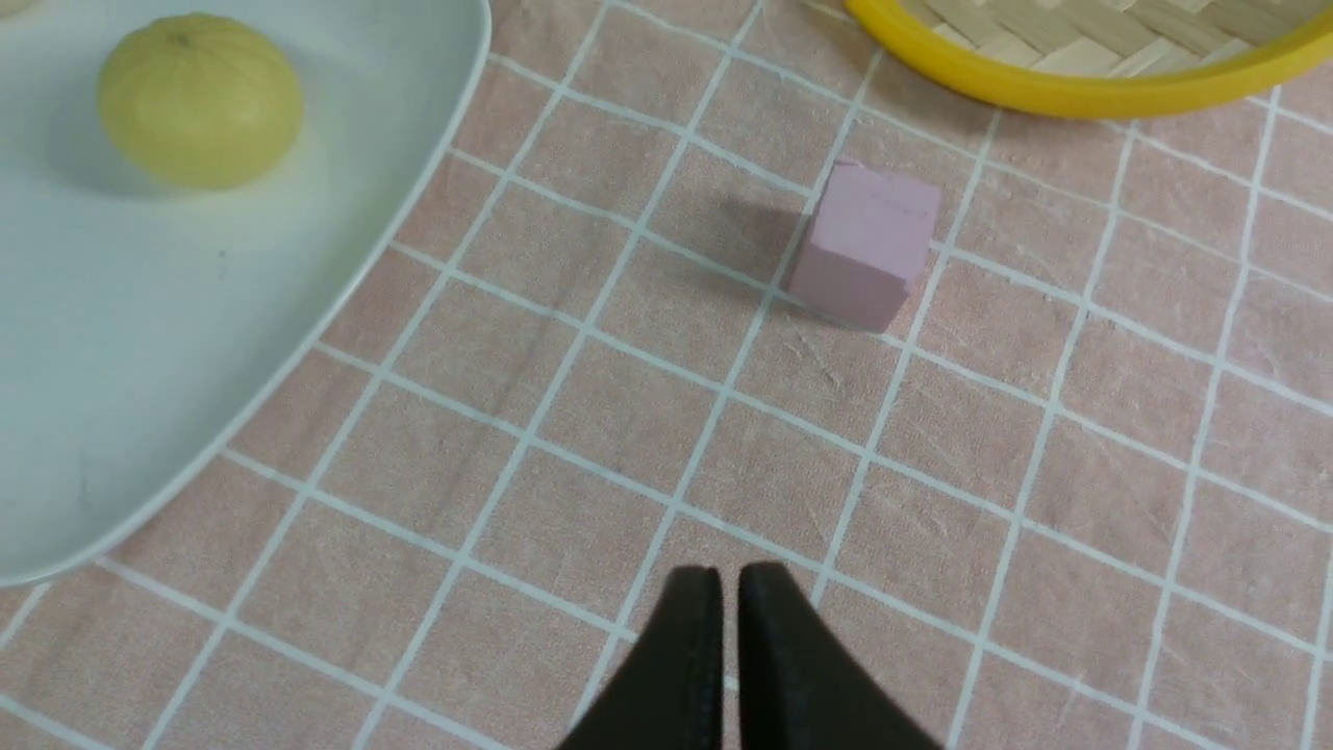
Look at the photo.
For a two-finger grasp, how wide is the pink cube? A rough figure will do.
35 mm
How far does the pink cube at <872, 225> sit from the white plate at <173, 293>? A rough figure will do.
210 mm
